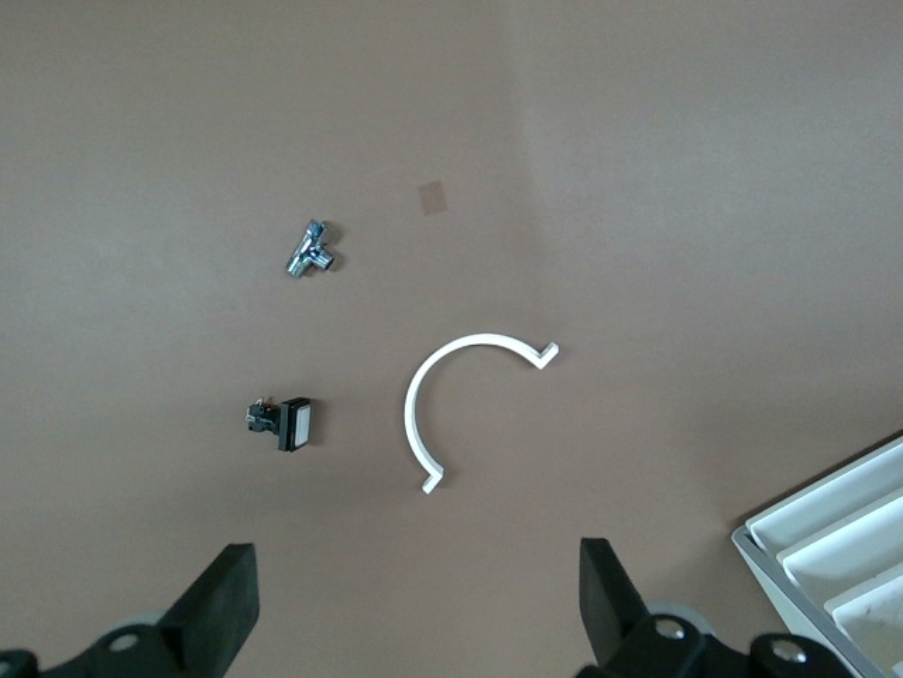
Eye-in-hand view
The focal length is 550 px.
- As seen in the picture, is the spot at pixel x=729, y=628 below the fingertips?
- Yes.
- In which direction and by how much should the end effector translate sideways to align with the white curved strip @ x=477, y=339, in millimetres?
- Best guess: 31 mm to the right.
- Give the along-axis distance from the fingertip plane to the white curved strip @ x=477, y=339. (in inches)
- About 15.3 in.
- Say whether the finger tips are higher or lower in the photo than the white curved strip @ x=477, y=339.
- The finger tips are lower in the photo.
